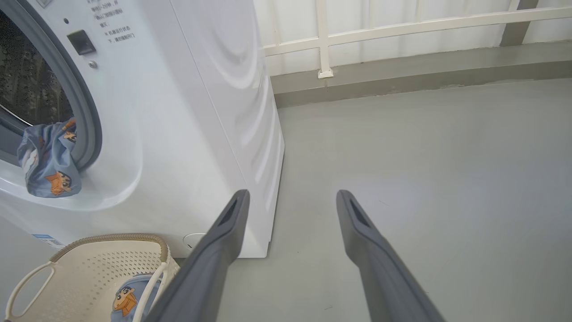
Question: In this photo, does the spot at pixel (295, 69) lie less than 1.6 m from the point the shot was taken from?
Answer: Yes.

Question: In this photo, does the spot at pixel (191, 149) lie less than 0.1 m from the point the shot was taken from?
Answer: No.

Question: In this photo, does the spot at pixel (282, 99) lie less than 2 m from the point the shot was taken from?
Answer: Yes.

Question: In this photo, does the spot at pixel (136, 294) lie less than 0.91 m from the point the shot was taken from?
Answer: Yes.

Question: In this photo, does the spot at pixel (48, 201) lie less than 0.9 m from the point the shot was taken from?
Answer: Yes.

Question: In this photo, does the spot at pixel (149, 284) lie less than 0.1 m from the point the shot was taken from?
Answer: No.

